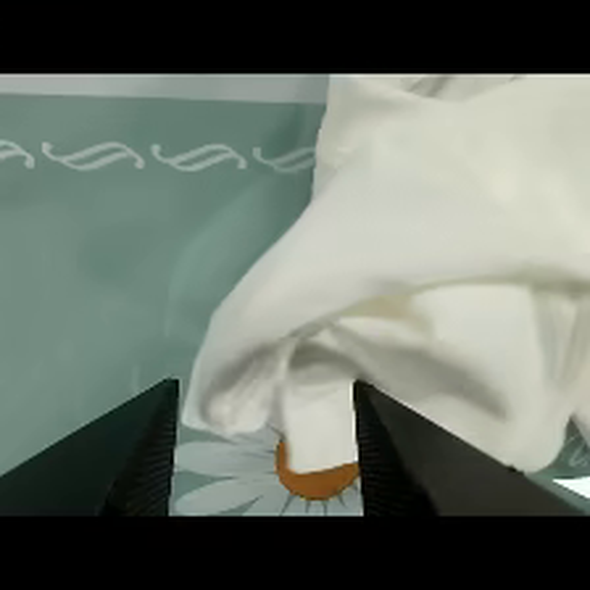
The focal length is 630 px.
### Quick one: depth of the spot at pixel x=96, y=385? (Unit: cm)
approximately 23.3cm

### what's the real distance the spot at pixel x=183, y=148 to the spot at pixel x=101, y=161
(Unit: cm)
approximately 2.9cm

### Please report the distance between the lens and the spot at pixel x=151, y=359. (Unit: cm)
approximately 23.6cm

